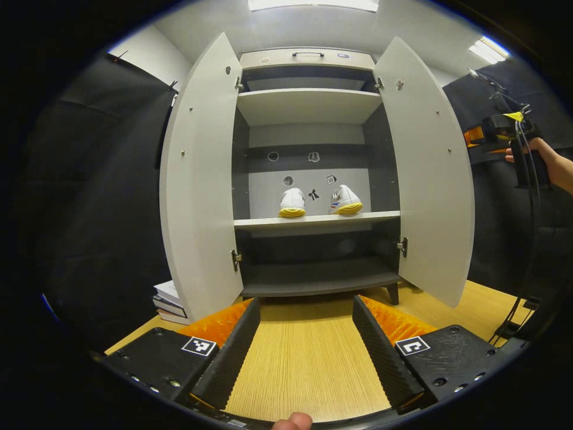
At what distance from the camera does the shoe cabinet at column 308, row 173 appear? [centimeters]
Somewhere near 72.3 centimeters.
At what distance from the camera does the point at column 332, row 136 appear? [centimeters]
Somewhere near 70.1 centimeters.
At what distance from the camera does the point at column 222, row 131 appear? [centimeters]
Somewhere near 40.1 centimeters.
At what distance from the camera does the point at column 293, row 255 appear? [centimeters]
Somewhere near 70.2 centimeters.
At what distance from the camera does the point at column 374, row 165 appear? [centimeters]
Somewhere near 62.3 centimeters.
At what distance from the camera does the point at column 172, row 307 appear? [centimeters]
Somewhere near 46.1 centimeters.
